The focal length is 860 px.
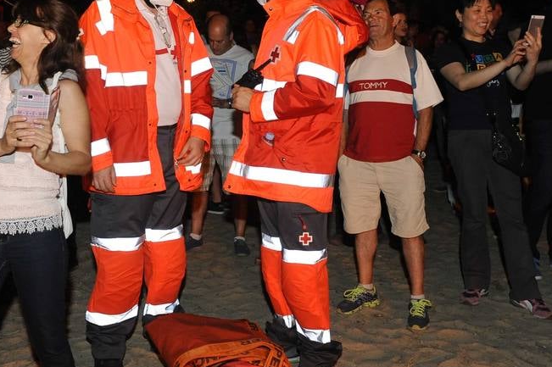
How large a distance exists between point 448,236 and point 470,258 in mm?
2300

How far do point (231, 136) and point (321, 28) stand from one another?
347 centimetres

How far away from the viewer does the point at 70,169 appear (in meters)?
3.43

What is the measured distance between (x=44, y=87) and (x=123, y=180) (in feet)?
4.11

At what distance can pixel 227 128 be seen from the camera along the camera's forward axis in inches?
310

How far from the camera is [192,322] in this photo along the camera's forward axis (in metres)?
4.60

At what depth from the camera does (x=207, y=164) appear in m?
6.20

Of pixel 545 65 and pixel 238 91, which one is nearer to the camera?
pixel 238 91

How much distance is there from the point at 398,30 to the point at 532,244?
200 centimetres

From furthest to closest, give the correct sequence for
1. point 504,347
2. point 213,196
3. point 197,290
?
point 213,196
point 197,290
point 504,347

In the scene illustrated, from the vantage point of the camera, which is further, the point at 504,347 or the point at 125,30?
the point at 504,347

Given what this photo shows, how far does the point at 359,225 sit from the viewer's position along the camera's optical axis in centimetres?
582

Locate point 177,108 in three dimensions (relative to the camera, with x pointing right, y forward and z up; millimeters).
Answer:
(-561, 4875, 425)

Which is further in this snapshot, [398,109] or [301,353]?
[398,109]

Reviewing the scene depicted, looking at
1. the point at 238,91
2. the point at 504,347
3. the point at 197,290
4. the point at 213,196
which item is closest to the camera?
the point at 238,91

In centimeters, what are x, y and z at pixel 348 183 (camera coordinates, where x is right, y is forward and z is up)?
(48, 585, 0)

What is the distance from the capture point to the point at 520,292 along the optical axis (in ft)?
20.1

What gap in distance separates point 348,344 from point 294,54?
1949mm

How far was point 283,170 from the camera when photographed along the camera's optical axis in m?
4.53

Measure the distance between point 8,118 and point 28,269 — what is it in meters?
0.62

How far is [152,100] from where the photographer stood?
15.4ft

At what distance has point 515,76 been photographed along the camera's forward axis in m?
6.13

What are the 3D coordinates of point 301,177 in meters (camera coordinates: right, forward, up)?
(0.13, 4.53, 0.03)
